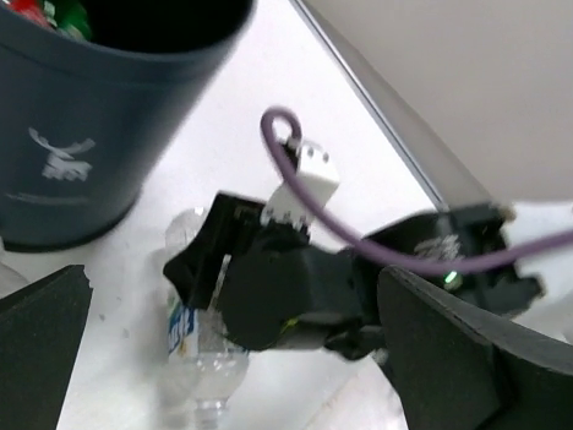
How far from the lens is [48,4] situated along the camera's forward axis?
38.7 centimetres

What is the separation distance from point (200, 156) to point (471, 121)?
1.593 ft

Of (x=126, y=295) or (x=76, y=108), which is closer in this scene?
(x=76, y=108)

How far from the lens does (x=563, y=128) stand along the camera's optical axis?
74.4cm

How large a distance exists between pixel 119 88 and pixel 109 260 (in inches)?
9.58

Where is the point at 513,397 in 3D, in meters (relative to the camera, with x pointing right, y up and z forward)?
(0.035, -0.028, 0.076)

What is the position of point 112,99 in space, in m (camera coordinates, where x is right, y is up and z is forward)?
(-0.098, 0.064, 0.262)

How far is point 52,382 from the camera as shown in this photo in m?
0.118

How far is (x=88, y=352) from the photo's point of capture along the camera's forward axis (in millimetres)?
409

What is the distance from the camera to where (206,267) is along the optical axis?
1.230 ft

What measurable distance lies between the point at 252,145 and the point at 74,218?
0.296m

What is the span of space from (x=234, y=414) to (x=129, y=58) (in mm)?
355

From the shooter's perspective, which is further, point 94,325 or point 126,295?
point 126,295

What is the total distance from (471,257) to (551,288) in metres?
0.046

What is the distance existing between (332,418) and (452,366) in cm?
46.5

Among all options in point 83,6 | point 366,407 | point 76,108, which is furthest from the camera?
point 366,407

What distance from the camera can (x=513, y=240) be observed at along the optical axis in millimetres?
284

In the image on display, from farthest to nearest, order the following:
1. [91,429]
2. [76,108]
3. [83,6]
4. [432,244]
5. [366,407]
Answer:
[366,407], [83,6], [91,429], [432,244], [76,108]

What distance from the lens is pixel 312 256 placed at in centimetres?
27.0

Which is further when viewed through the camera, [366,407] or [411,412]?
[366,407]

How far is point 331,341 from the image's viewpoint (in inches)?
12.09

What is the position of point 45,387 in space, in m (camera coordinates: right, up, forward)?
(-0.060, -0.043, 0.114)

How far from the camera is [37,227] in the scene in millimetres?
381
